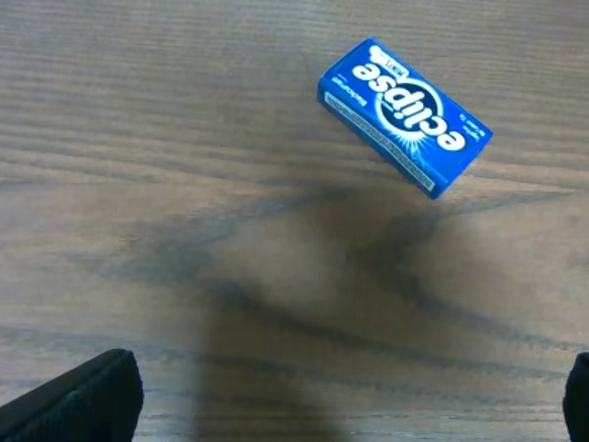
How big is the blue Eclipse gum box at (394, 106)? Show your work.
True span: about 7.7 cm
Edges: (340, 60), (465, 168)
Apparent span = sqrt((465 - 340)^2 + (168 - 60)^2) = 165 px
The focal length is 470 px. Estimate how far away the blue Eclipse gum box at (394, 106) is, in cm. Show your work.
Depth = focal length * true span / apparent span = 470 * 7.7 / 165 = 21.9 cm
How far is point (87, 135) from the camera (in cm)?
21.9
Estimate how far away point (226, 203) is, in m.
0.212
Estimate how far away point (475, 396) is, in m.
0.190
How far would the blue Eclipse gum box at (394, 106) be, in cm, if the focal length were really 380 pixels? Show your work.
Depth = focal length * true span / apparent span = 380 * 7.7 / 165 = 17.7 cm
